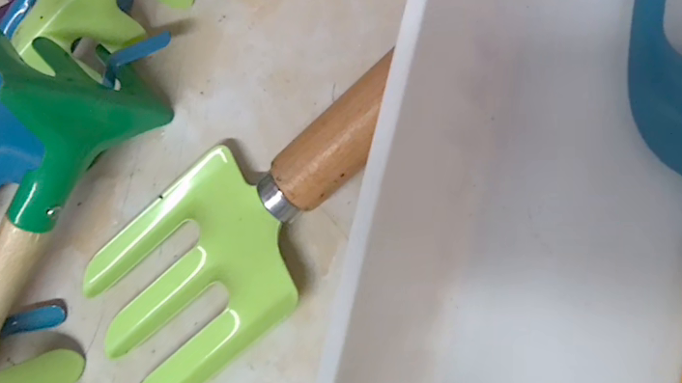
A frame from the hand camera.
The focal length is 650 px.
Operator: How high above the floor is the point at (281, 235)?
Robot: 0.0cm
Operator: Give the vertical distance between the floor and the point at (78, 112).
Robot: 4.1cm
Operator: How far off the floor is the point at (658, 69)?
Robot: 1.6cm
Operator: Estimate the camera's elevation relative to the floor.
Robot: 22.3cm
